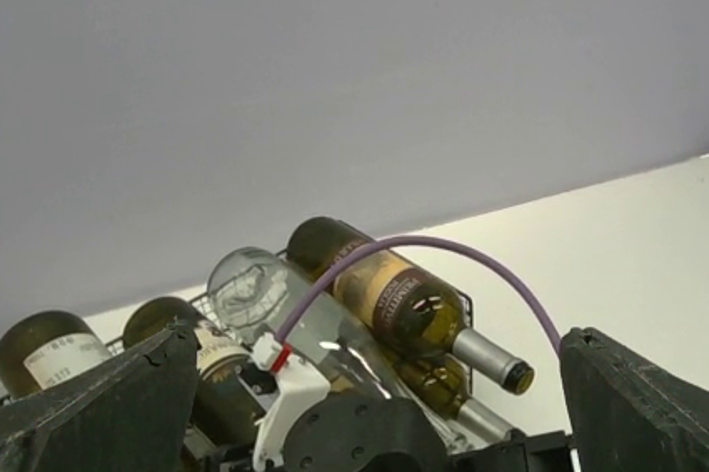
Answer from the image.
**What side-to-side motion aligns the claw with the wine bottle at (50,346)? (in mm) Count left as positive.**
263

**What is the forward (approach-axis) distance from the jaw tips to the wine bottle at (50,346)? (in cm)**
18.1

